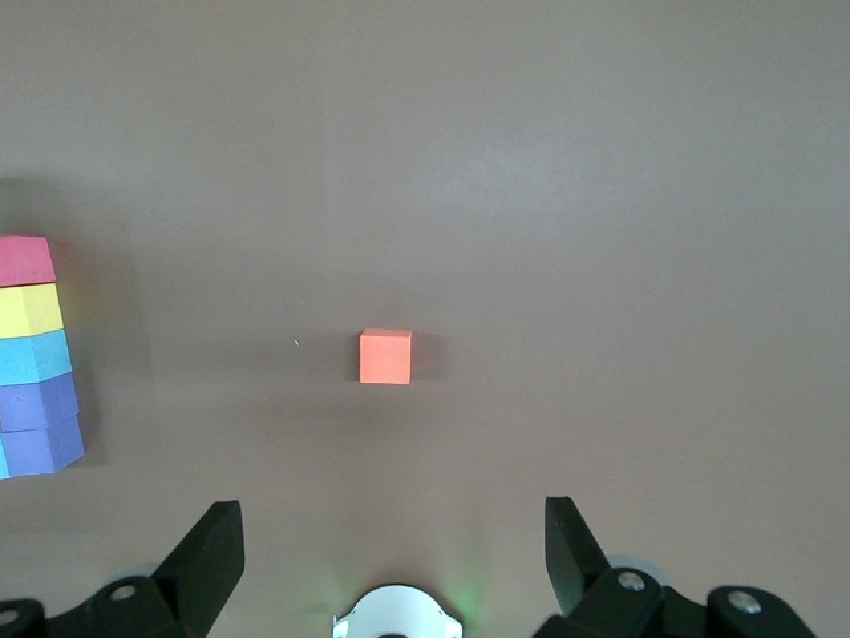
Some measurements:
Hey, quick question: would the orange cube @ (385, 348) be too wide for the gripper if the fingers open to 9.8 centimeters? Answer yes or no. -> No
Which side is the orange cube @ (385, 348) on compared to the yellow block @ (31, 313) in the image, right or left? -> right
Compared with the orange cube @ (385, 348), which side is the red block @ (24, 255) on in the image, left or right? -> left
